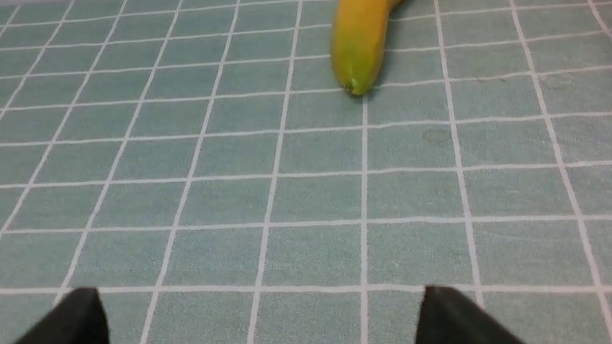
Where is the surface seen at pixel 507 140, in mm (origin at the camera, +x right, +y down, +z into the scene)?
(103, -16, 381)

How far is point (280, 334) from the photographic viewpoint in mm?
303

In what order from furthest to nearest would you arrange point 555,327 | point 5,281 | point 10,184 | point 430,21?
point 430,21 > point 10,184 > point 5,281 > point 555,327

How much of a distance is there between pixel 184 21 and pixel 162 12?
0.090ft

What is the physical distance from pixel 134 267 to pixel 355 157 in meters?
0.129

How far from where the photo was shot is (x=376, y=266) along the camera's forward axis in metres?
0.326

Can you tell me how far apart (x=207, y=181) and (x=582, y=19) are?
25.4 cm

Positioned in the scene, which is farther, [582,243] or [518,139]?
[518,139]

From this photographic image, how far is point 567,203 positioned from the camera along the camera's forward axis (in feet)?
1.124

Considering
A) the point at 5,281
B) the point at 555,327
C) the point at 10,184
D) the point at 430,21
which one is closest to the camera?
the point at 555,327

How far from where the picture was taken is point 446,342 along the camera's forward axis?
104 millimetres

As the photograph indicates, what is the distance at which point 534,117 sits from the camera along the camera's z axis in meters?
0.393

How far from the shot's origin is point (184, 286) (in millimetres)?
329

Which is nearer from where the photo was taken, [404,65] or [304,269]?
[304,269]

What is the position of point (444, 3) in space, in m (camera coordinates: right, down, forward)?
(0.093, -0.114, 0.496)

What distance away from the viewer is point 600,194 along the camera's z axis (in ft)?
1.130

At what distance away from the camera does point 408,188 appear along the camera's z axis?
36.2 centimetres

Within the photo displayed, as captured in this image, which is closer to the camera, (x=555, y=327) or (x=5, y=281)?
(x=555, y=327)

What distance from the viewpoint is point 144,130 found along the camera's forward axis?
0.431m

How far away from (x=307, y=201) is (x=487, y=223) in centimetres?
8.6

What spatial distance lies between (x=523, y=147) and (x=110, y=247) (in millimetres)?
215

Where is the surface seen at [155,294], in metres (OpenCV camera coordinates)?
(-0.069, 0.056, 0.329)

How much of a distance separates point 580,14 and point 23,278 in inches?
14.27
